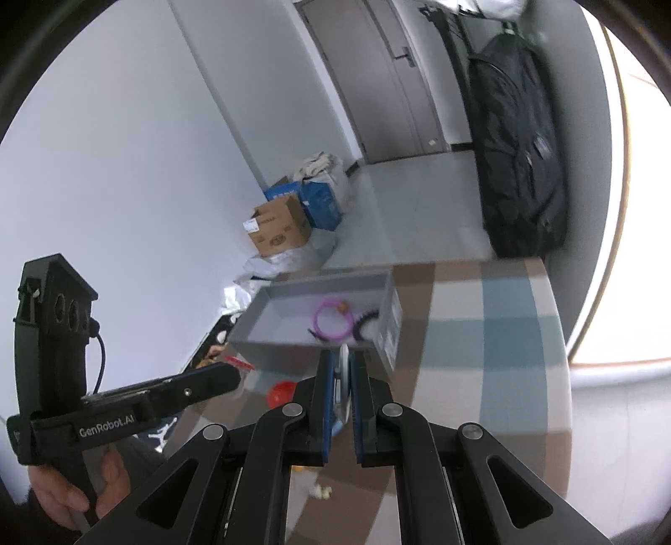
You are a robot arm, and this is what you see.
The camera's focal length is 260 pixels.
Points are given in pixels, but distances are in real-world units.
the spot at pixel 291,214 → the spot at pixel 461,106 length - 72.1 in.
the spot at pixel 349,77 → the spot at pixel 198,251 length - 80.7 in.
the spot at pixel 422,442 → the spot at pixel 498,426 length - 6.3 in.
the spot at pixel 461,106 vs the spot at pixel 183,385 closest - The spot at pixel 183,385.
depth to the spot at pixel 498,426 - 6.3 in.
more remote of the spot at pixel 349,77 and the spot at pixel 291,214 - The spot at pixel 349,77.
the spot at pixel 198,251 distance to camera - 40.0 in.
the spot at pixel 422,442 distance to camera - 2.4 in.
